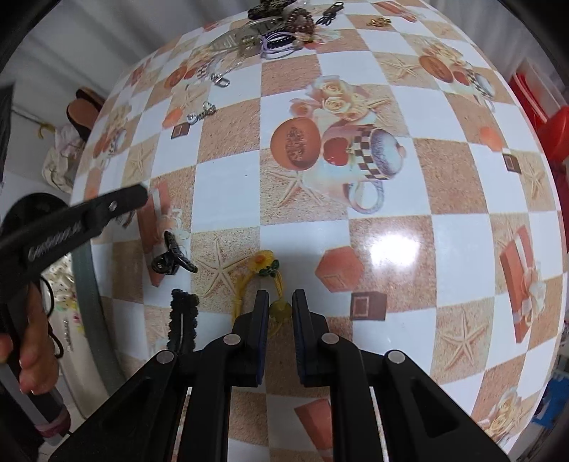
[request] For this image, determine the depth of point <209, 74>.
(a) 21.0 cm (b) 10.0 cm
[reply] (a) 21.0 cm
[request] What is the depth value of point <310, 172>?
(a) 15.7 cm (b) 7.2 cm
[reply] (a) 15.7 cm
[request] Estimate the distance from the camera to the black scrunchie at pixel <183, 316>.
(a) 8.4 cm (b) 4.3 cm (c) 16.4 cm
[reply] (c) 16.4 cm
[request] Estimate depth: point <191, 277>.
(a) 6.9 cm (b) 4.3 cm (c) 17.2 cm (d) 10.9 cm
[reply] (c) 17.2 cm
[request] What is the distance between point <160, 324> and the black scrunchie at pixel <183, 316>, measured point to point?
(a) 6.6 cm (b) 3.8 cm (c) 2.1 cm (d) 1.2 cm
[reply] (b) 3.8 cm
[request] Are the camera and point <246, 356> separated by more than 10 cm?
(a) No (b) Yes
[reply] (a) No
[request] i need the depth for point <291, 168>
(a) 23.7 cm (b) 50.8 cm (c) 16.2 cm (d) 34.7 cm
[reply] (c) 16.2 cm
